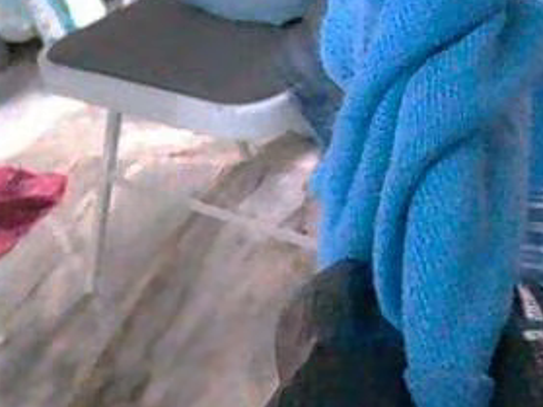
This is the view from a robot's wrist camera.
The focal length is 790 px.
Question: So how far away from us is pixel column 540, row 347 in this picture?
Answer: 0.070 m

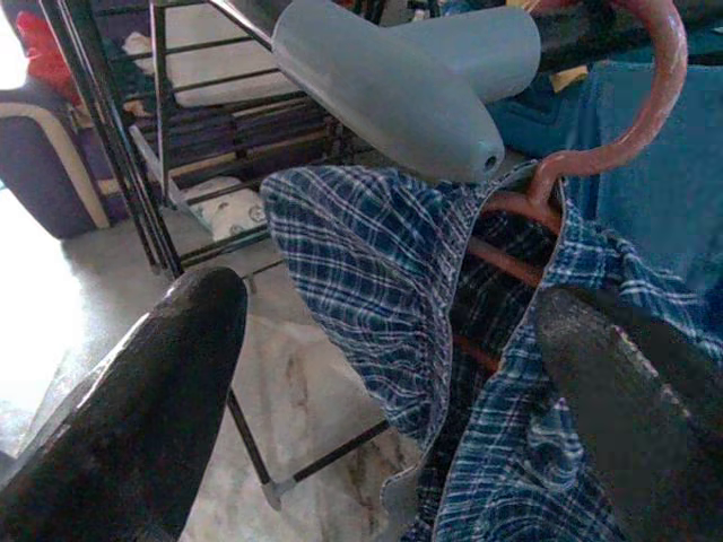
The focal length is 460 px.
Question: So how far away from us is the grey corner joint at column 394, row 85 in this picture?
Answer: 0.096 m

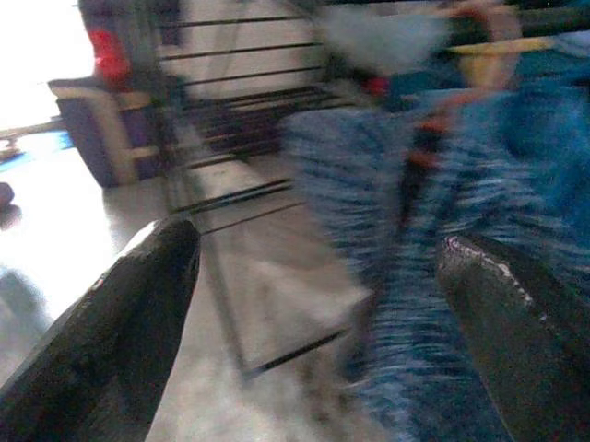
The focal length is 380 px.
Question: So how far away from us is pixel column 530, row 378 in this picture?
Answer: 0.066 m

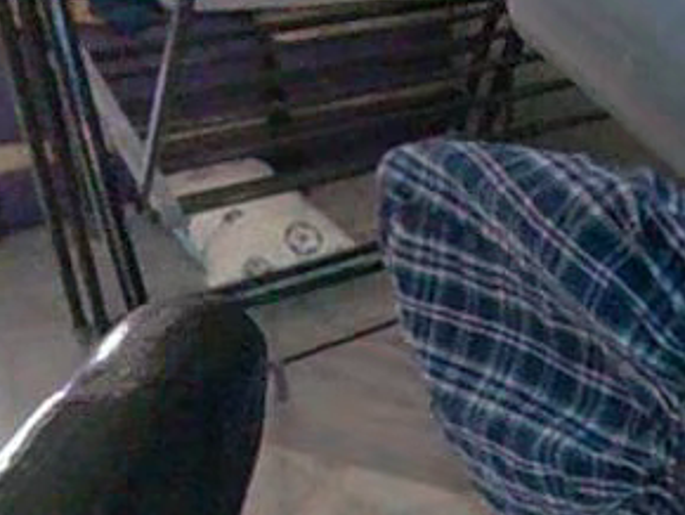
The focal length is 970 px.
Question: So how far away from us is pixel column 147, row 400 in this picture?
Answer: 0.078 m

